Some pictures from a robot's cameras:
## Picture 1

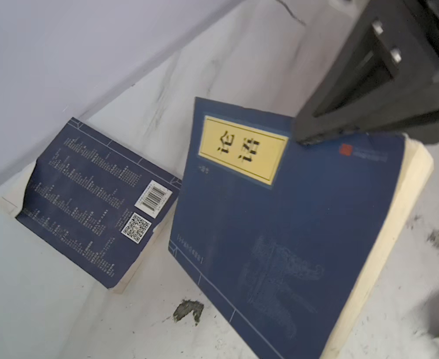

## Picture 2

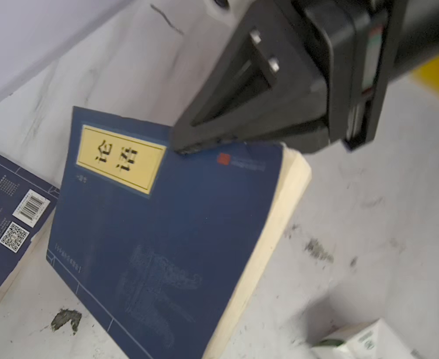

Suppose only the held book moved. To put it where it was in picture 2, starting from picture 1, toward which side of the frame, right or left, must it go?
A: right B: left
B: left
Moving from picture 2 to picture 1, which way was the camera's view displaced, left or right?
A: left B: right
A: left
